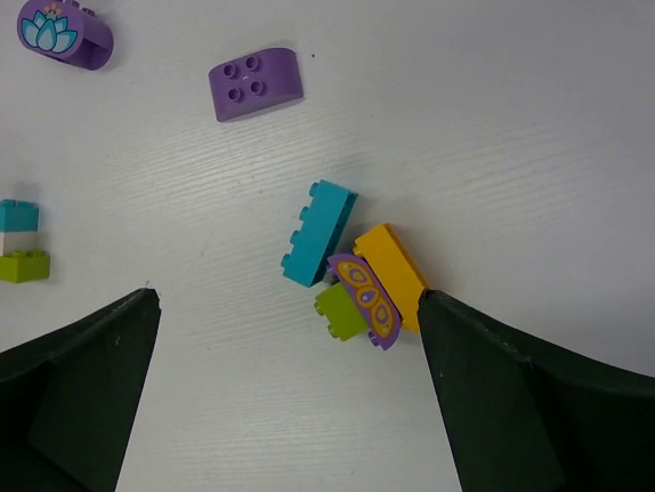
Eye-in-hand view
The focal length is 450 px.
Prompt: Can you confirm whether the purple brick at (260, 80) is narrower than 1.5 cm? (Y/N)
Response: N

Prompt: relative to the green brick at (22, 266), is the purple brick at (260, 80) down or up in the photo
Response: up

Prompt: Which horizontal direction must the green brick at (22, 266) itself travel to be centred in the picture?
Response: right

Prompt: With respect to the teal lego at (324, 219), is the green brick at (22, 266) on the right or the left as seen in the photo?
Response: left

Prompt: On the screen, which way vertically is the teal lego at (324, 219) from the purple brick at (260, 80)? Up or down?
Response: down

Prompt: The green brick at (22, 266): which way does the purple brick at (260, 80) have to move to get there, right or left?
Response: left

